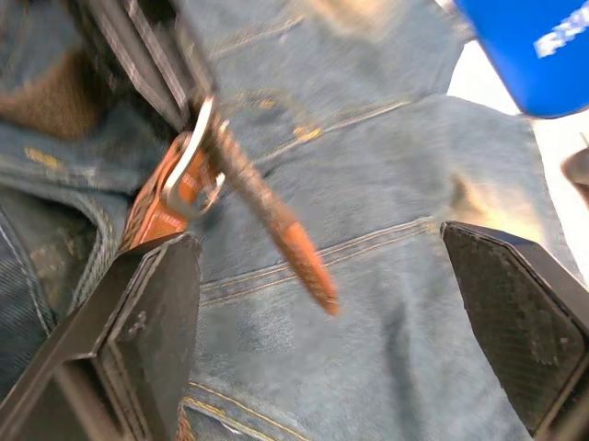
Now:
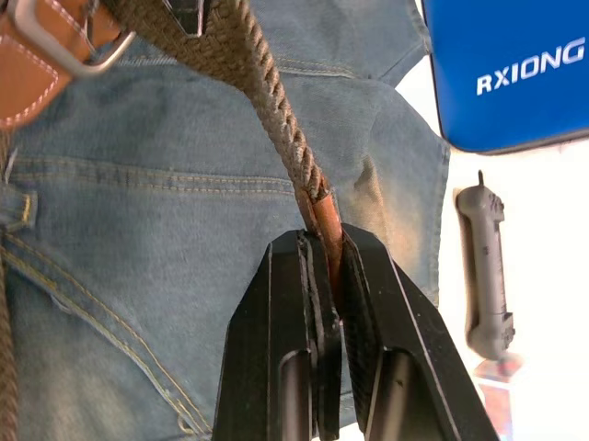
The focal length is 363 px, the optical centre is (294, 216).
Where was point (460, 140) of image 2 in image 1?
[542, 109]
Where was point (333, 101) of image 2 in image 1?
[400, 132]
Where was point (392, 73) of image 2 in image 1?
[443, 77]
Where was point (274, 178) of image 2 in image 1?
[372, 233]
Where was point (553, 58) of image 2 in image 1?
out of view
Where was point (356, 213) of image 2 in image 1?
hidden
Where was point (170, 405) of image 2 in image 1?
out of view
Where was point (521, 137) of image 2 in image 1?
out of view
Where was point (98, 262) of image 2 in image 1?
[249, 376]
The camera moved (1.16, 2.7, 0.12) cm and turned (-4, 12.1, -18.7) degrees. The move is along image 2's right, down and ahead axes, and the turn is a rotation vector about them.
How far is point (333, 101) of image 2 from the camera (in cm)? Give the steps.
Same point in image 1: (400, 132)
Lens distortion: small
Corrected for the turn = (400, 132) rotated by (4, -12.1, 18.7) degrees = (347, 135)
Parallax in y = 135 - 101 = 34 px
Pixels from centre = 135 - 216 = -81 px
Depth = (focal length * move down - pixels from centre * move ahead) / parallax = (363 * 2.7 - (-81) * 0.12) / 34 = (980.1 - (-9.72)) / 34 = 989.82 / 34 = 29.1 cm
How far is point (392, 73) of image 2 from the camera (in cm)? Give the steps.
Same point in image 1: (443, 77)
Lens distortion: small
Corrected for the turn = (443, 77) rotated by (4, -12.1, 18.7) degrees = (401, 100)
Parallax in y = 100 - 73 = 27 px
Pixels from centre = 100 - 216 = -116 px
Depth = (focal length * move down - pixels from centre * move ahead) / parallax = (363 * 2.7 - (-116) * 0.12) / 27 = (980.1 - (-13.92)) / 27 = 994.02 / 27 = 36.8 cm
